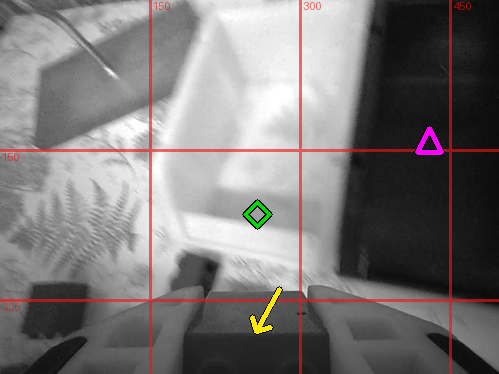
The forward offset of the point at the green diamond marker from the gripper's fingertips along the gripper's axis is 0.146 m.
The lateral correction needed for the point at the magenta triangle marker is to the right.
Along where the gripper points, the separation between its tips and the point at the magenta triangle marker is 0.150 m.
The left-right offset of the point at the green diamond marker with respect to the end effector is 0.005 m right.
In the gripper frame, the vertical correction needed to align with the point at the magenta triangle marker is 0.007 m up.
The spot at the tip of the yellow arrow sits 0.026 m from the gripper's fingertips.
